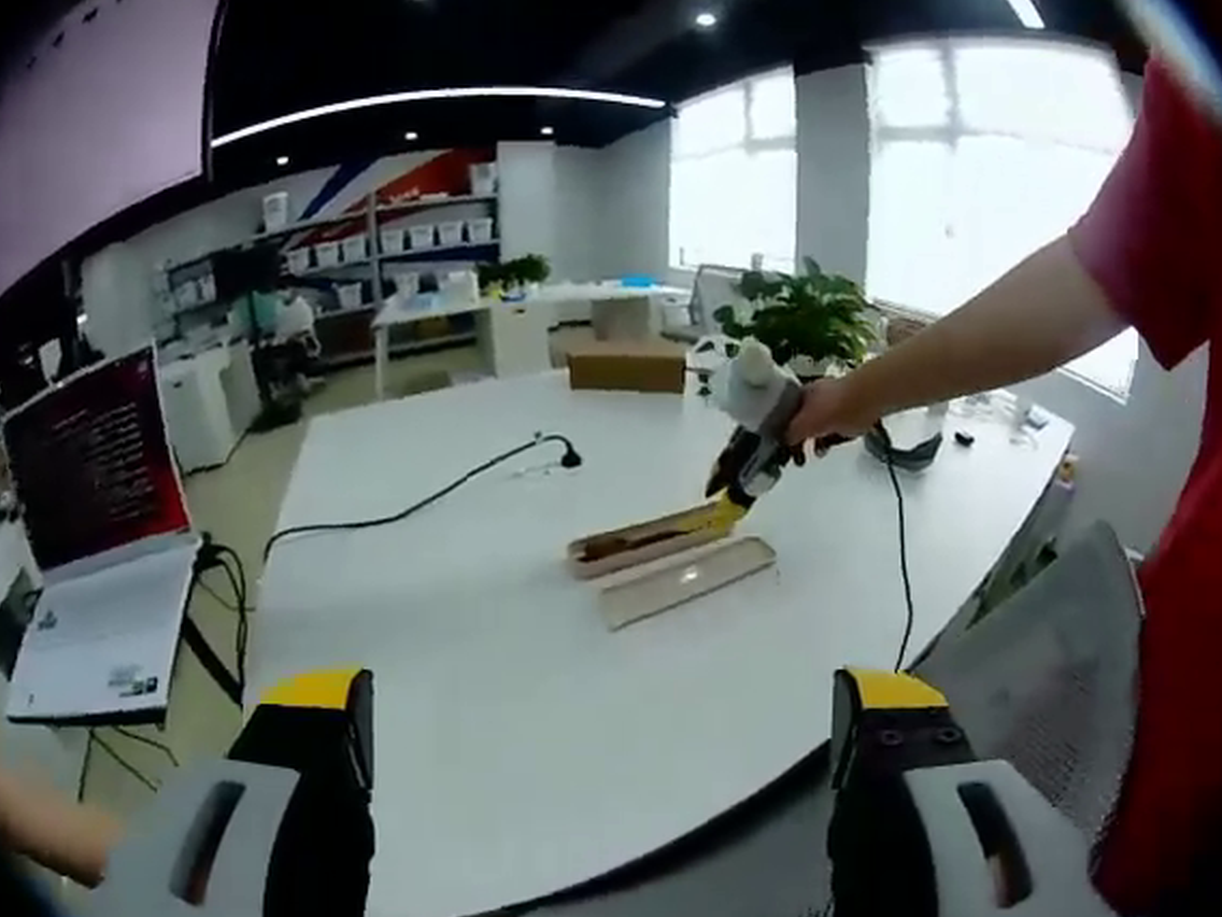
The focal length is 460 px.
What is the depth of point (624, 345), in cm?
124.3
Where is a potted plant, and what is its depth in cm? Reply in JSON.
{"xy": [814, 317], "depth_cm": 100.2}
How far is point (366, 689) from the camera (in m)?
0.09
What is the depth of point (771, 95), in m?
2.73
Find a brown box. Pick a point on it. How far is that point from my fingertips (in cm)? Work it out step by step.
Where the fingertips would meet: at (613, 642), depth ≈ 12.4 cm
Brown box: at (612, 364), depth ≈ 113.9 cm
Forward = object depth - fingertip depth = 113.9 - 12.4 = 101.5 cm
Right of the fingertips ≈ -2.5 cm
Down from the fingertips ≈ -31.0 cm
Total distance = sqrt(forward^2 + right^2 + down^2) = sqrt(101.5^2 + (-2.5)^2 + (-31.0)^2) = 106.2 cm
